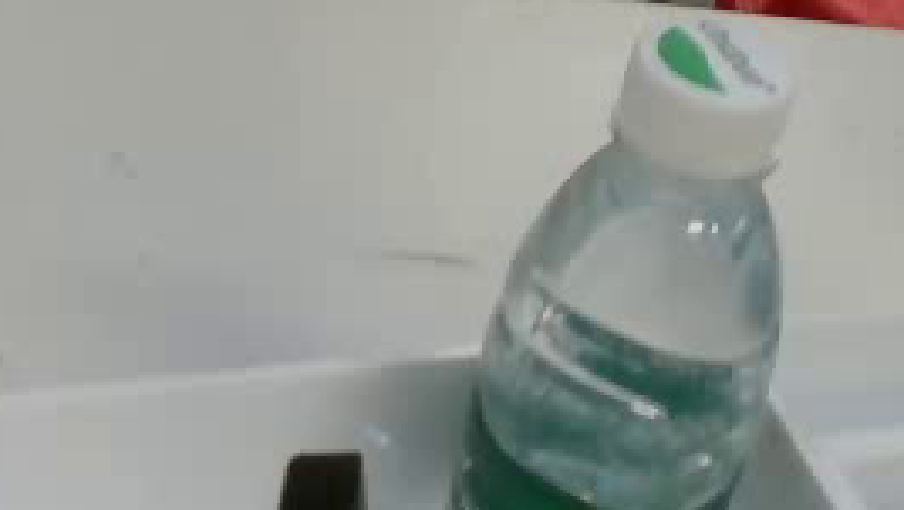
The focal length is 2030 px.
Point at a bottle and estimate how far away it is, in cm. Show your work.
Location: (632, 336)
Edge pixels: (488, 344), (757, 423)
Size in the image = sqrt((757 - 488)**2 + (423 - 344)**2) = 280 px
True size ~ 5.7 cm
Distance from the camera = focal length * true size / size in the image = 2030 * 5.7 / 280 = 41.3 cm
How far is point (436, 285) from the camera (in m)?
0.620
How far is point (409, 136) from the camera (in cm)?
67.9
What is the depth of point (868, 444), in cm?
47.4
